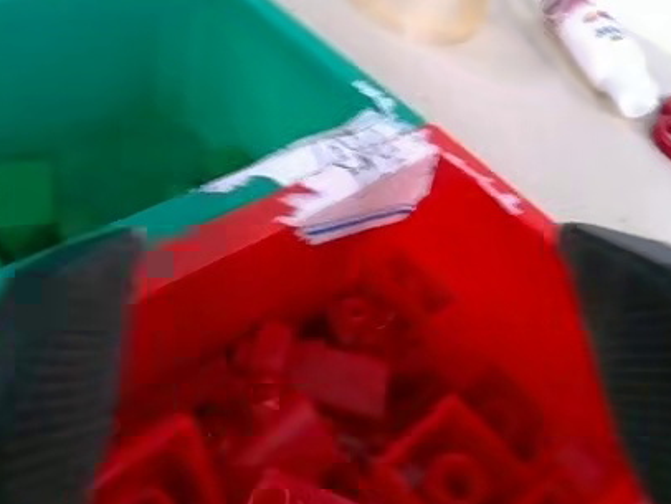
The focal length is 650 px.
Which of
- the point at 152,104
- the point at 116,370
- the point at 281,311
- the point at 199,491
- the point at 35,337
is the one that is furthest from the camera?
the point at 152,104

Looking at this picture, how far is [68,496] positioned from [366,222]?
153mm

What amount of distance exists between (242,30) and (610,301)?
0.21 metres

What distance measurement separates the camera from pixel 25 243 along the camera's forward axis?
0.23m

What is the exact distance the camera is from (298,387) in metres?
0.20

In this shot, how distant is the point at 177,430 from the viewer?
0.17m

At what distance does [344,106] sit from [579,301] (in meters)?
0.16

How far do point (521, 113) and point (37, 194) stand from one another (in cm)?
31.2

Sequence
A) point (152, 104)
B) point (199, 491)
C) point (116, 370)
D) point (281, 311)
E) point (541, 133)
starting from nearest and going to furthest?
point (116, 370) < point (199, 491) < point (281, 311) < point (152, 104) < point (541, 133)

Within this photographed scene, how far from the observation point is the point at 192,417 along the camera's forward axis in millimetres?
182

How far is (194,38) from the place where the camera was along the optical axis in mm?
271

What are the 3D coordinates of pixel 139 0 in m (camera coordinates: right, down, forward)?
(-0.075, -0.096, 0.240)

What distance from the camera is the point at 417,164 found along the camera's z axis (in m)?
0.22

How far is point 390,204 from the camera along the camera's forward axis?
21.9 cm

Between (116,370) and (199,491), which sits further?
(199,491)

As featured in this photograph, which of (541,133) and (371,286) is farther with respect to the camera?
(541,133)

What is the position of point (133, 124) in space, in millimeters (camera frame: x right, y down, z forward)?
(-88, -55, 278)

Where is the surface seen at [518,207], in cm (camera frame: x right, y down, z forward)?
(6.0, -1.5, 21.6)

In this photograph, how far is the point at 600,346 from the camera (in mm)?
92

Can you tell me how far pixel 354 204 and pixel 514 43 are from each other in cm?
35.8

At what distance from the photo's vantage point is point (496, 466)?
205 millimetres

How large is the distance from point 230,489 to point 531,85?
0.38 metres

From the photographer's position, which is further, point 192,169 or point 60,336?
point 192,169
